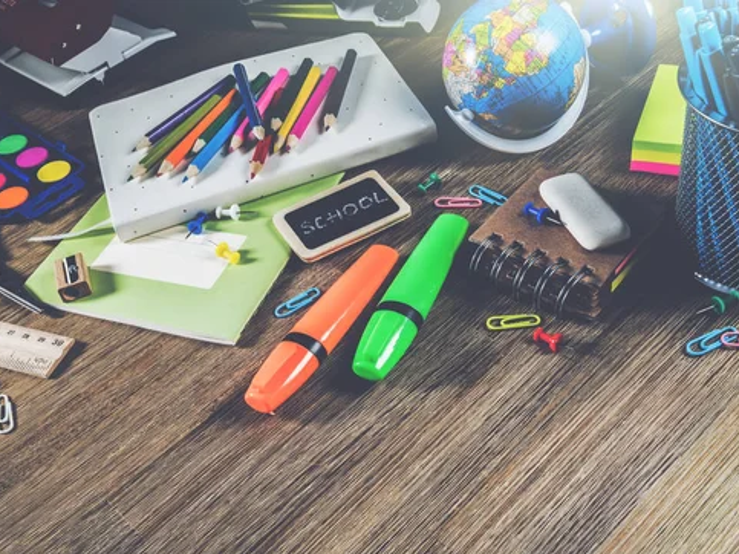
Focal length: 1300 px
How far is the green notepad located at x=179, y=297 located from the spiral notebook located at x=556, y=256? approx. 239 mm
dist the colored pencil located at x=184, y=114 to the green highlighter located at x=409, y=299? approx. 253 mm
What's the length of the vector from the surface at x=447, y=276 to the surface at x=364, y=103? approx. 181 mm
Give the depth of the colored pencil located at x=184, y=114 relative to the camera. approx. 933 mm
